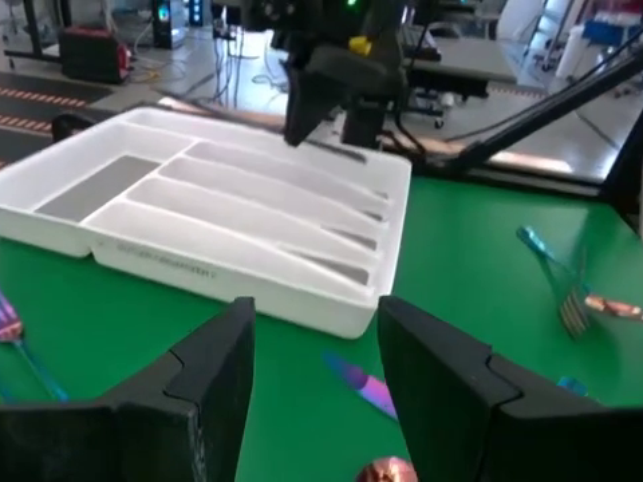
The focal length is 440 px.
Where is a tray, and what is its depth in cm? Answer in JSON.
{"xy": [231, 214], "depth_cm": 45.6}
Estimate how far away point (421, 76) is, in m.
1.10
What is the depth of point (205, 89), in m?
3.87
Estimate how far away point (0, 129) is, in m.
2.88
